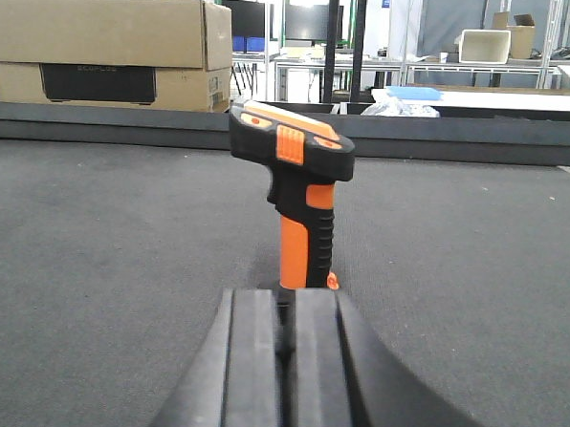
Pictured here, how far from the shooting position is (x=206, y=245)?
0.562 m

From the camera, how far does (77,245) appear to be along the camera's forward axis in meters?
0.555

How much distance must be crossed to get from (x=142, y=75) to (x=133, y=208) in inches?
17.72

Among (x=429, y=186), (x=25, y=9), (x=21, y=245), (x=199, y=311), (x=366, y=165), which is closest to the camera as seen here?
(x=199, y=311)

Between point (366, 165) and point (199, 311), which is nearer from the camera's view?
point (199, 311)

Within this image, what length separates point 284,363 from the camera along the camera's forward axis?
0.290 feet

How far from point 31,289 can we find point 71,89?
0.695 metres

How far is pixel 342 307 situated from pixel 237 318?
0.023 metres

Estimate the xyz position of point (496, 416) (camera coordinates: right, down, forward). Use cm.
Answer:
(14.0, 13.5, 32.1)

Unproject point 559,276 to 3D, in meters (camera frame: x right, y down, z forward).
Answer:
(0.288, 0.066, 0.505)

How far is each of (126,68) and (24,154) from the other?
270 mm

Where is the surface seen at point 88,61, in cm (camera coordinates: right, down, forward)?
(-41.6, -32.2, 99.3)

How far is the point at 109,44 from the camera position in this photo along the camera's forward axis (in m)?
0.977

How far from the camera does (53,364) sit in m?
0.362

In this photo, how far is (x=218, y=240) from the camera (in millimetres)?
577

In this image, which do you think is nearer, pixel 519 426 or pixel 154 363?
pixel 519 426

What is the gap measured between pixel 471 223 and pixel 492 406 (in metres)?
0.351

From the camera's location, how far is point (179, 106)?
1022 mm

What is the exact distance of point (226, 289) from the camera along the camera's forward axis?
46.4 centimetres

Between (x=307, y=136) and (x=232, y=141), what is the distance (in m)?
0.056

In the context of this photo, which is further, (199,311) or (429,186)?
(429,186)

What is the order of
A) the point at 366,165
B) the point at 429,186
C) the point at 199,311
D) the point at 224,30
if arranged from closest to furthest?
the point at 199,311 → the point at 429,186 → the point at 366,165 → the point at 224,30

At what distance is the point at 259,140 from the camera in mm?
348
